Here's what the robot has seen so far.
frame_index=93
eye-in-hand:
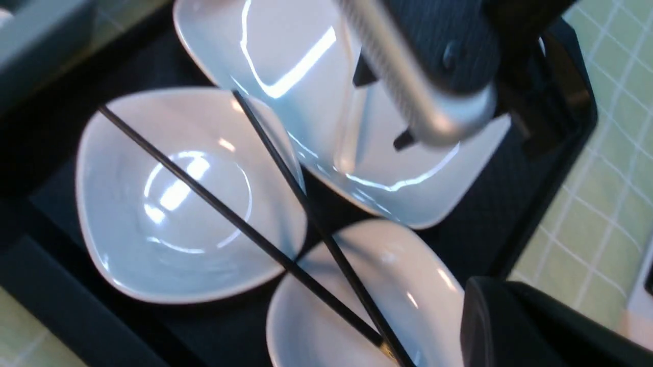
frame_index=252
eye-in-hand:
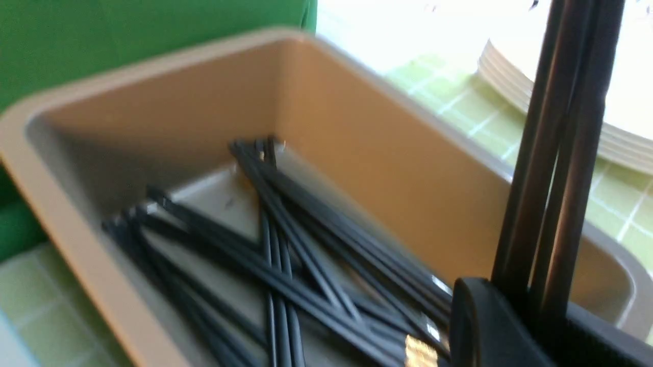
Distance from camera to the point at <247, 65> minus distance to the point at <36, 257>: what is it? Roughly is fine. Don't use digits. Two inches
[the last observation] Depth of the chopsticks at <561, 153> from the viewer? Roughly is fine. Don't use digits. Four inches
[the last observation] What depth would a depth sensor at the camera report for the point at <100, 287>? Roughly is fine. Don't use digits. Seven inches
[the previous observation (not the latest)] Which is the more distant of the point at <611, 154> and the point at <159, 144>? The point at <611, 154>
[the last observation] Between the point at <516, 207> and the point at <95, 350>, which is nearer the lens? The point at <516, 207>
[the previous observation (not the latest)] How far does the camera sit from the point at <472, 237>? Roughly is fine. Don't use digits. Thirteen inches
